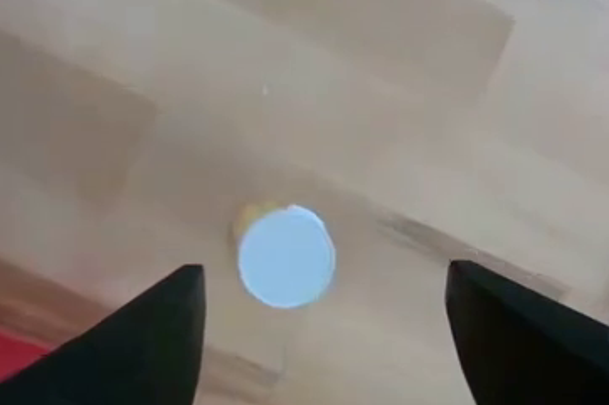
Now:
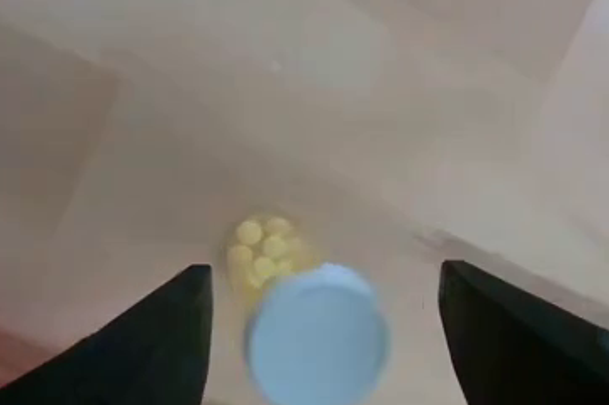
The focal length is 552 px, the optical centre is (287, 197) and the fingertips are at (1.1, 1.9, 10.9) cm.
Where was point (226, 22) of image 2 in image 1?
[228, 60]
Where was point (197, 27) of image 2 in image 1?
[207, 64]
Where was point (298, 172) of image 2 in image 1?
[287, 168]
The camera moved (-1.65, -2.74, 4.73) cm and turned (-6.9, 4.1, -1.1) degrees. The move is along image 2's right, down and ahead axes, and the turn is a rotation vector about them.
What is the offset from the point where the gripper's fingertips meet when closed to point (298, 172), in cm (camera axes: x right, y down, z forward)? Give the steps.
Match in image 1: (287, 168)
Lens distortion: small
With the camera's turn undone = (287, 168) rotated by (6.9, -4.1, 1.1) degrees = (248, 100)
Disparity in y = 100 - 172 = -72 px
Pixels from centre = 100 - 197 = -97 px
Depth = (focal length * move down - pixels from centre * move ahead) / disparity = (552 * (-2.74) - (-97) * 4.73) / (-72) = (-1512.48 - (-458.81)) / (-72) = -1053.67 / (-72) = 14.6 cm
Right of the camera = (x - centre x) * depth / focal length = (298 - 287) * 14.6 / 552 = 0.3 cm
Down from the camera = (y - centre y) * depth / focal length = (172 - 197) * 14.6 / 552 = -0.7 cm
Offset = (right, down, depth) - fingertips = (0.3, -0.7, 14.6) - (1.1, 1.9, 10.9) = (-0.8, -2.6, 3.7) cm
Would the fingertips close on that exact spot? no
